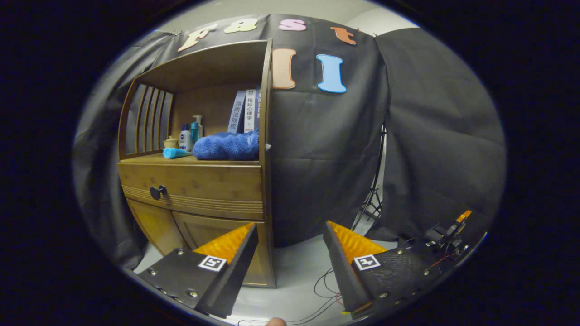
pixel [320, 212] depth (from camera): 872 millimetres
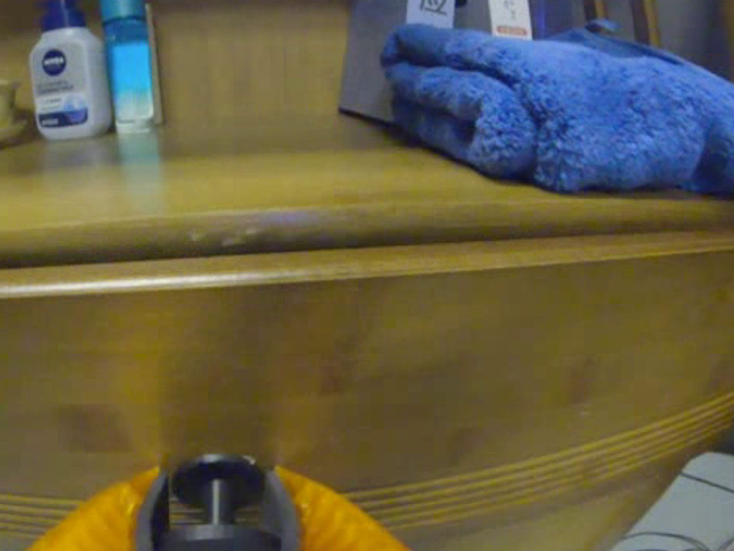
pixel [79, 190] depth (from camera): 162 millimetres
